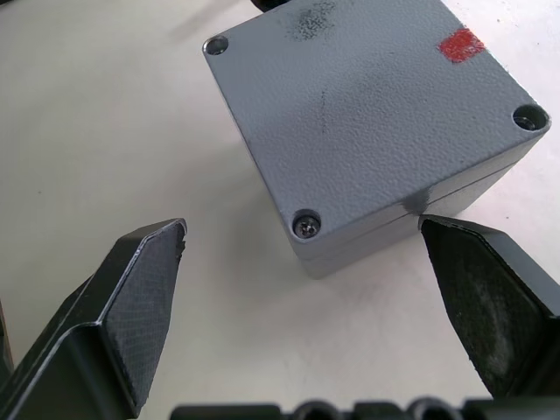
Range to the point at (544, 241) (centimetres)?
12.6 centimetres

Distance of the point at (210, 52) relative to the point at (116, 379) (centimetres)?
9.5 centimetres

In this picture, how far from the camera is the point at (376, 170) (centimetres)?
8.6 centimetres

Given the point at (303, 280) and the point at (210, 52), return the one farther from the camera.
the point at (303, 280)

